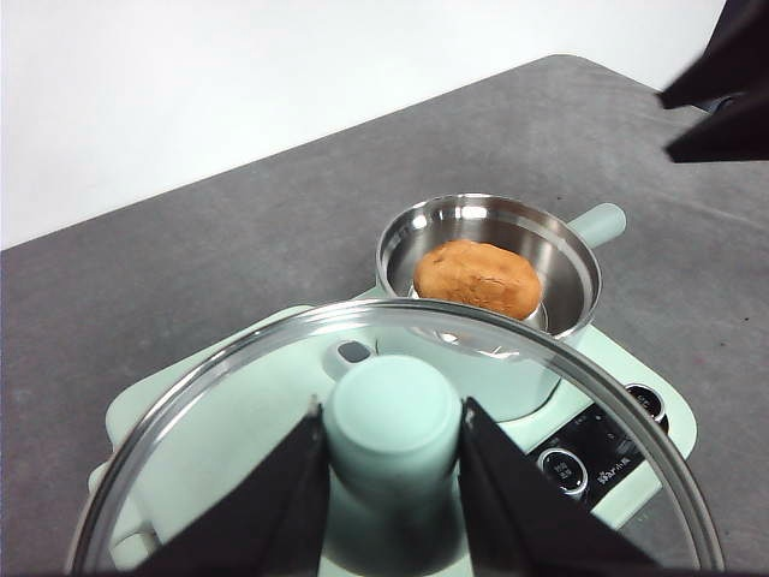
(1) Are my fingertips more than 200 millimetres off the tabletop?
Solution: yes
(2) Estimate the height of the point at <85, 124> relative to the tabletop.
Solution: It's 103 millimetres up.
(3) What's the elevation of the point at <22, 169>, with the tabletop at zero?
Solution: Its height is 77 millimetres.
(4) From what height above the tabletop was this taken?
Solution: It's 400 millimetres up.
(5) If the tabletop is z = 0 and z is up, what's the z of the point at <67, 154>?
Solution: It's 77 millimetres up.
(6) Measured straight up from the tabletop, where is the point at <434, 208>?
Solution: It's 137 millimetres up.
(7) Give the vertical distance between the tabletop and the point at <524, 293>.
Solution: It's 131 millimetres up.
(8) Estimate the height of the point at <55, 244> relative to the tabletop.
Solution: It's 0 millimetres up.
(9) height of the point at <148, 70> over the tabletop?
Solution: Its height is 141 millimetres.
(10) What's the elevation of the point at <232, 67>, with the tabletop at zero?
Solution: It's 122 millimetres up.
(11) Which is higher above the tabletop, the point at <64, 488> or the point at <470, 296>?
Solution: It's the point at <470, 296>.
